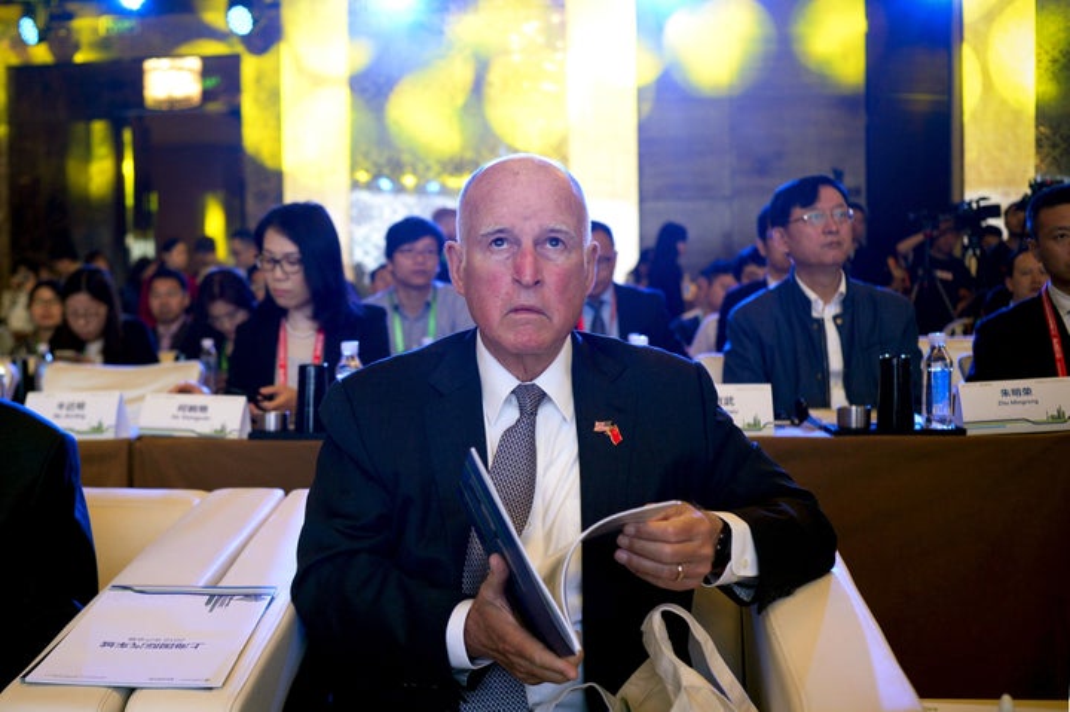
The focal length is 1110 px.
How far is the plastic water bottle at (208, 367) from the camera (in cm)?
519.5
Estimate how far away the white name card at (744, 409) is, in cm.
291.0
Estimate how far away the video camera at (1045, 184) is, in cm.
785.4
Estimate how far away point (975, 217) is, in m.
7.549
